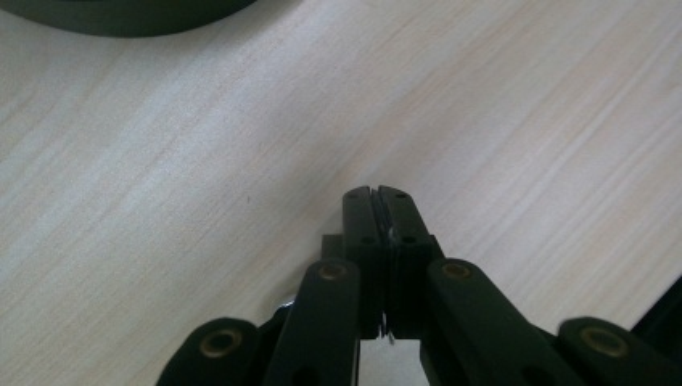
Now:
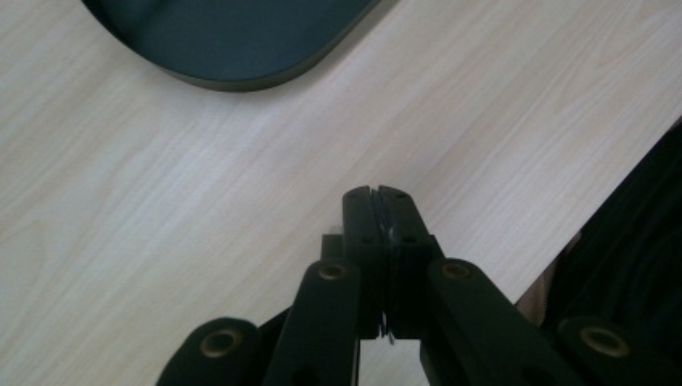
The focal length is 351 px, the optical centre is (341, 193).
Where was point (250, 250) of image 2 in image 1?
[148, 321]
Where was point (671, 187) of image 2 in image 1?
out of view
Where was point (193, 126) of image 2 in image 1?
[28, 99]
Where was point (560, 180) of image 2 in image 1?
[656, 205]
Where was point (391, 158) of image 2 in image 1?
[398, 166]
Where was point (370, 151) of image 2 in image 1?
[363, 154]
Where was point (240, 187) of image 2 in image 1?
[127, 213]
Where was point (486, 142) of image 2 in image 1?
[551, 142]
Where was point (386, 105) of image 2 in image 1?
[393, 73]
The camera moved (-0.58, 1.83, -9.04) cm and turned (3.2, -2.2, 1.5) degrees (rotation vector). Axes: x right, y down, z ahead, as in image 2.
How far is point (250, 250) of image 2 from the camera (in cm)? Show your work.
Same point in image 1: (148, 321)
Lens distortion: small
Corrected for the turn = (148, 321) rotated by (-3.2, 2.2, -1.5) degrees = (165, 346)
Parallax in y = 346 − 250 = 96 px
Pixels from centre = 346 − 193 = 153 px
Depth = (focal length × move down − pixels from centre × move ahead) / parallax = (351 × 1.83 − 153 × (-9.04)) / 96 = (642.33 − (-1383.12)) / 96 = 2025.45 / 96 = 21.1 cm
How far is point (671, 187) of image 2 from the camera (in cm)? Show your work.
Same point in image 1: out of view, so can't triangulate
Depth by eye ≈ 28.2 cm
